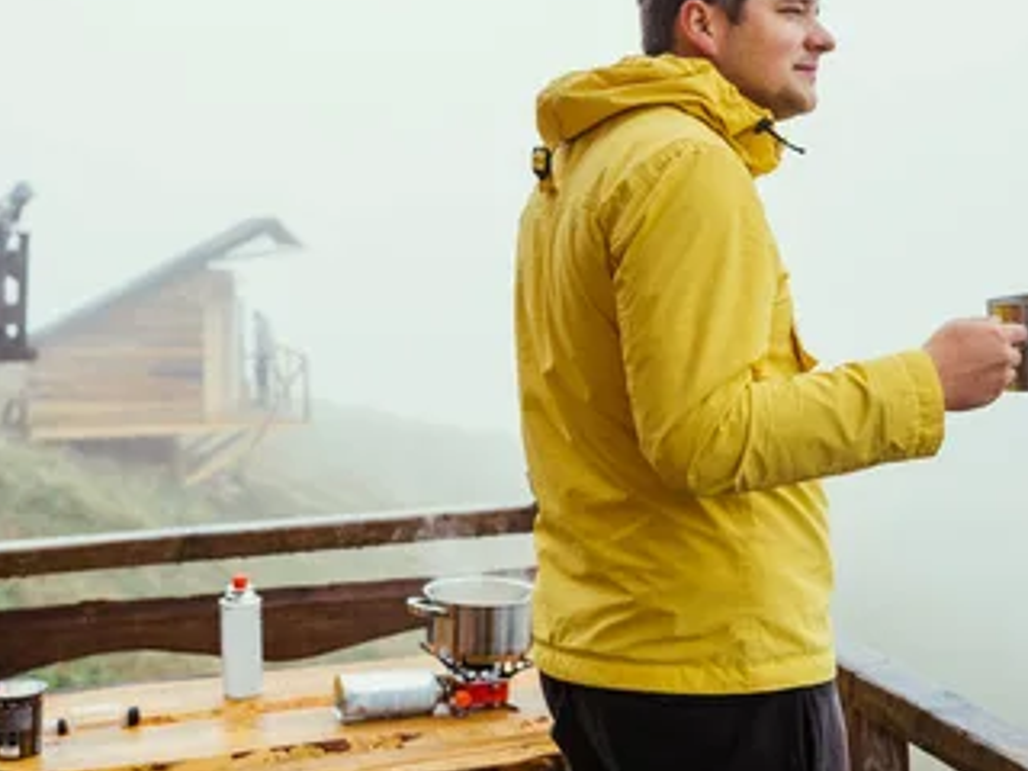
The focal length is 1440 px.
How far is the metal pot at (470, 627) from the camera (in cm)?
269.5
